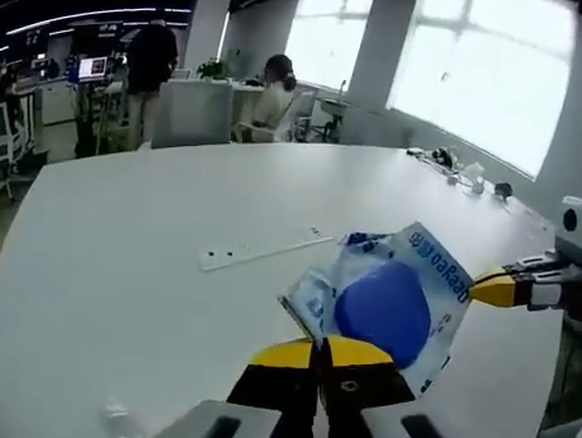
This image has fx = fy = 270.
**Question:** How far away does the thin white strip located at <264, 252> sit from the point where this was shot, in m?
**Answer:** Approx. 0.487 meters.

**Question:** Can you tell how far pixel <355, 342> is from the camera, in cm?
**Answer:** Approx. 10.2 centimeters.

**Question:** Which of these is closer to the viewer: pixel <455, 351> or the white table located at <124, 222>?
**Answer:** Pixel <455, 351>.

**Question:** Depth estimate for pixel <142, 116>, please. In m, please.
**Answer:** Approx. 2.174 meters.

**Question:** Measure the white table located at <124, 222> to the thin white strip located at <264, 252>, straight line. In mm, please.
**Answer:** Approx. 300 millimeters.

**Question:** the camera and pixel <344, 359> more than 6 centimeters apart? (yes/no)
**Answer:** Yes.

